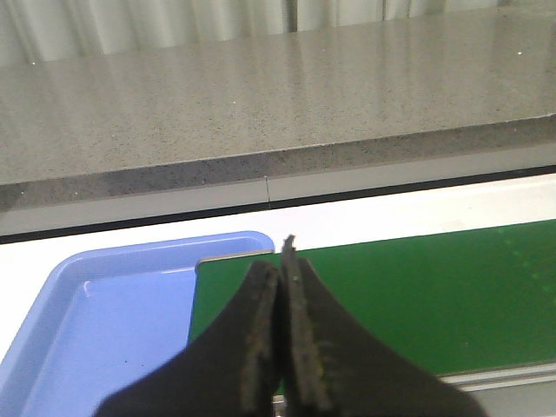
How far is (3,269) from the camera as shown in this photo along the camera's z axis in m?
0.560

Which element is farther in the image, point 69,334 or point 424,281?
point 69,334

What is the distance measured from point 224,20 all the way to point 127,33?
0.834ft

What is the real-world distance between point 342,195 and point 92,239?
0.357m

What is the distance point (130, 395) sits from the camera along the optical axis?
61 mm

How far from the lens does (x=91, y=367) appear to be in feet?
1.367

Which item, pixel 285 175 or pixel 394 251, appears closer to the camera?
pixel 394 251

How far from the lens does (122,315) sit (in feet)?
1.538

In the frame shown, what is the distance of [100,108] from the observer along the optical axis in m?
0.763

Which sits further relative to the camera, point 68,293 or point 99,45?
point 99,45

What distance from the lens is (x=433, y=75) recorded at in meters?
0.728

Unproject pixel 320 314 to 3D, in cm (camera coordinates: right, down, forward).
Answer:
(0.8, 2.5, 8.4)

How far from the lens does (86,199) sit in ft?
1.907

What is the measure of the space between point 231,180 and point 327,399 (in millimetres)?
524

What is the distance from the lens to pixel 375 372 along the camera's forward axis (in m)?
0.066

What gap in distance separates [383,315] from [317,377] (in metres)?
0.303

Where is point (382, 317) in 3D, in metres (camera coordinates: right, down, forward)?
(0.085, 0.104, 0.349)

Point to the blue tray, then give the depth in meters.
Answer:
[104, 321], 0.465 meters
